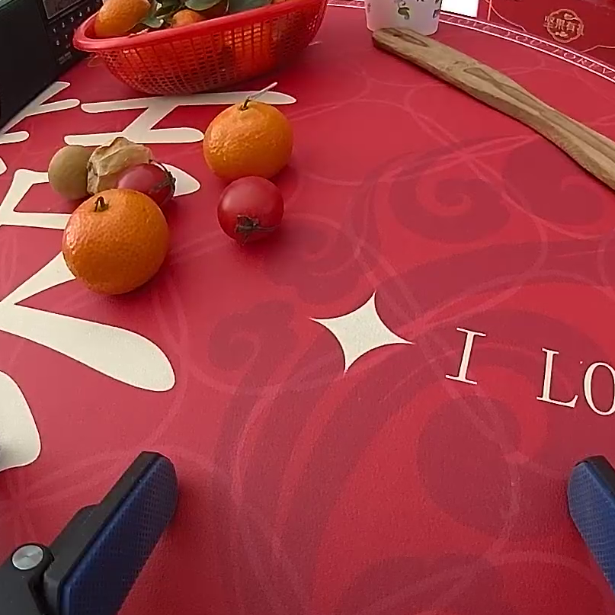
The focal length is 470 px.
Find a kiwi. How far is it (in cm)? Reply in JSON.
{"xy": [67, 168], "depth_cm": 16.6}
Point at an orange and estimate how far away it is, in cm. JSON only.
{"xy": [118, 237], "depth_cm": 13.3}
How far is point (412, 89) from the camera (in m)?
0.23
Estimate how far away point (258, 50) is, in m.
0.21
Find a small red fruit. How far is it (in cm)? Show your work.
Pixel: (249, 206)
Edges: (219, 220), (281, 195)
Apparent size = √((281 − 219)² + (220 − 195)²) = 67 px
Actual size ≈ 2.3 cm
Depth = focal length × actual size / apparent size = 470 × 2.3 / 67 = 16.1 cm
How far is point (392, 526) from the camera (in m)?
0.11
